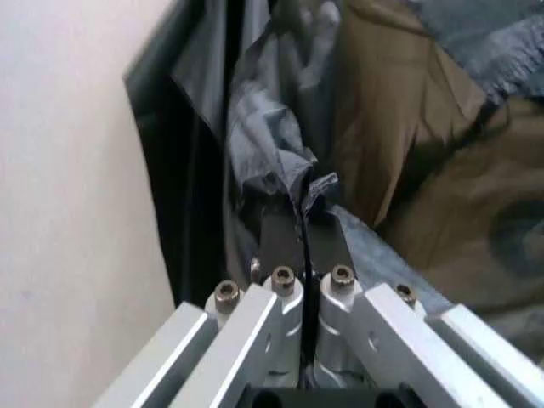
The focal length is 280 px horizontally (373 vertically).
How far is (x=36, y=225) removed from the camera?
28.6 cm

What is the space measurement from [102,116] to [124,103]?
0.081 ft

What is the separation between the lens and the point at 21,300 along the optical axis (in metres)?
0.299

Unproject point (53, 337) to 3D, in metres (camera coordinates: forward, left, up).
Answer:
(0.325, 0.260, -0.120)

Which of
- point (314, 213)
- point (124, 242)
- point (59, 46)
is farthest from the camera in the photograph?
point (124, 242)

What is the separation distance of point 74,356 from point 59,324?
0.042 m

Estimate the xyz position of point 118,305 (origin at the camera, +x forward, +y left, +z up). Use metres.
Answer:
(0.351, 0.196, -0.098)

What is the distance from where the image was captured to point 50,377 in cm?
33.6

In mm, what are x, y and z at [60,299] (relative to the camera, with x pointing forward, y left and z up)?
(317, 245, -83)

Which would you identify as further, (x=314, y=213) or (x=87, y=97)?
(x=87, y=97)

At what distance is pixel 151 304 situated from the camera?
1.221 feet

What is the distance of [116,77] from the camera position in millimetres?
283

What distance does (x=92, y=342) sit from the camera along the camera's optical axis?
0.349 metres

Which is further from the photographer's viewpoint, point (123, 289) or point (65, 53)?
point (123, 289)

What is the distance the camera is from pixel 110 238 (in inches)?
12.74

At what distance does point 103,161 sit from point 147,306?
0.158 metres

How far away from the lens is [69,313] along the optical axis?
325 mm

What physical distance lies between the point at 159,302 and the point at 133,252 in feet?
0.225

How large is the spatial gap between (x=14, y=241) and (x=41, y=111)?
0.351ft

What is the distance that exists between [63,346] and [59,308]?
4.2 cm

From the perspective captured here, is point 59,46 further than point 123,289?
No

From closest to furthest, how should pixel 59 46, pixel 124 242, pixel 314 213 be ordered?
pixel 314 213, pixel 59 46, pixel 124 242

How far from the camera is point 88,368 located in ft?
1.168
